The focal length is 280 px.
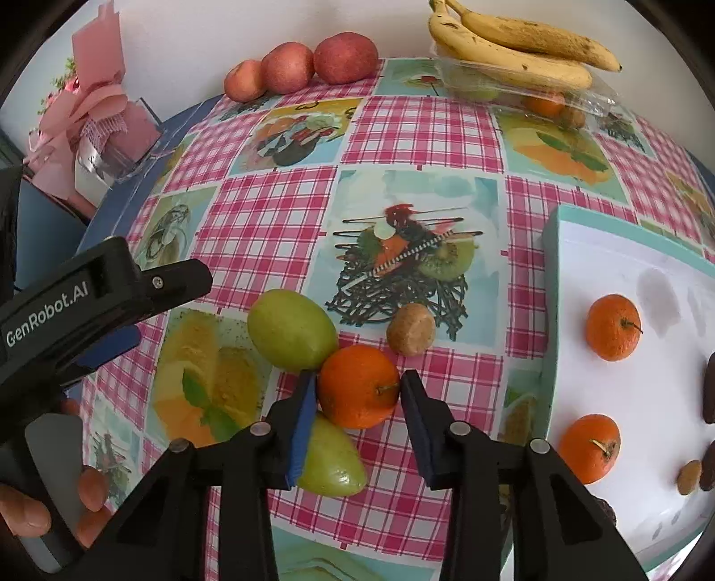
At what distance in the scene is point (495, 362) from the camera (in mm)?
130

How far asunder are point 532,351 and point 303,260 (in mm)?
151

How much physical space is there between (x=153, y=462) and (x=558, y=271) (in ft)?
1.008

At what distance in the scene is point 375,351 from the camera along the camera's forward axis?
0.403 feet

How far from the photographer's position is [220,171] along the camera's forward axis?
23.6 centimetres

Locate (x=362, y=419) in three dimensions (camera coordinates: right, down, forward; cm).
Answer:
(0.3, 4.9, 11.2)

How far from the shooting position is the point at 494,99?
0.589ft

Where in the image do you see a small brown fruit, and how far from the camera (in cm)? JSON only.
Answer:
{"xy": [411, 330], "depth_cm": 12.5}

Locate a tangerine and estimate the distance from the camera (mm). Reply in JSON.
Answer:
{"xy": [359, 387], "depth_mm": 110}

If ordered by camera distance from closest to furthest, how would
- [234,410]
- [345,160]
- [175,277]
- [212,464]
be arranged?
[212,464], [175,277], [234,410], [345,160]

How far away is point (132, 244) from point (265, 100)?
258mm

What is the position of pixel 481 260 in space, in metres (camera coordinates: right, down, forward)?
(0.075, -0.028, 0.149)

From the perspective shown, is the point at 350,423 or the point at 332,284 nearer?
the point at 350,423

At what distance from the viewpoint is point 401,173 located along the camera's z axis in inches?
7.02

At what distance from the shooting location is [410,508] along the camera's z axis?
115 millimetres

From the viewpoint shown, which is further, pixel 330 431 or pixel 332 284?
pixel 332 284

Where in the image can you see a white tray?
[626, 402]

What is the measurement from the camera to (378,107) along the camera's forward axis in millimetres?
215

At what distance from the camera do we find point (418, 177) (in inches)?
6.86

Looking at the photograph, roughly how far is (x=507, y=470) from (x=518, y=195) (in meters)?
0.168
